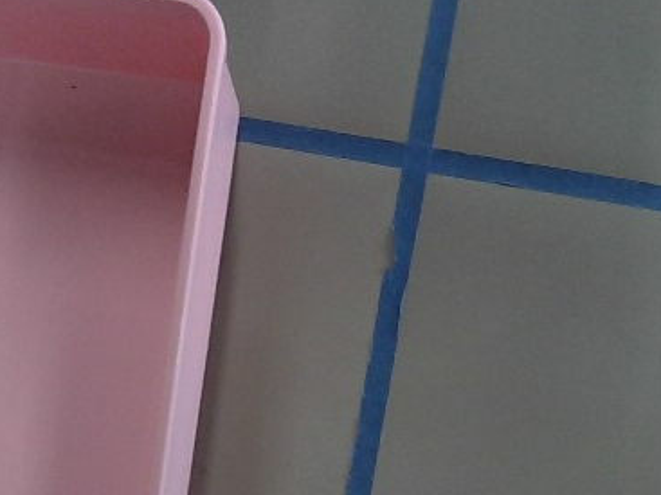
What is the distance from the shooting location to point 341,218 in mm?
333

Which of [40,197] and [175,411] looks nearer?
[175,411]

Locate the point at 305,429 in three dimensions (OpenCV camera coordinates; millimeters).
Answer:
(-10, 73, 335)

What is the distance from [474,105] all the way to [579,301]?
0.285 ft

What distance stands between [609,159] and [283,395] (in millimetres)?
158

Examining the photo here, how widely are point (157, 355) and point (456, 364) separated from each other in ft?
0.39

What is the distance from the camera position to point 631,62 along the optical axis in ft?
1.08

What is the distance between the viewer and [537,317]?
0.33 meters

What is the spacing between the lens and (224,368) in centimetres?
33.5

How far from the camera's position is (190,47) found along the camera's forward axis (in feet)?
0.92

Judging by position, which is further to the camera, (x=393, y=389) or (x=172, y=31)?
(x=393, y=389)

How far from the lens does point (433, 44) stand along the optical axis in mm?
331

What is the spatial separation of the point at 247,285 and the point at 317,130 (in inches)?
2.69

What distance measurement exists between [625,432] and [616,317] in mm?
45

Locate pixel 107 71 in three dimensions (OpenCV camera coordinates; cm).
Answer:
(-9.0, -7.2, 33.1)

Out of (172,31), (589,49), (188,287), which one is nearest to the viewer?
(188,287)

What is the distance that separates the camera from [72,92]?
1.091 feet

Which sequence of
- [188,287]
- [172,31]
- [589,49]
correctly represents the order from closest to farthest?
[188,287] < [172,31] < [589,49]

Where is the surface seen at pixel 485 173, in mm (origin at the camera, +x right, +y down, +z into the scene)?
(61, -29, 332)

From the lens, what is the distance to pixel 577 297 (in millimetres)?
332

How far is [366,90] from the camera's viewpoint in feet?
1.09

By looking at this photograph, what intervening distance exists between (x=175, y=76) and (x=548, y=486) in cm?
21.8

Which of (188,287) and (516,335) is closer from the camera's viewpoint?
(188,287)
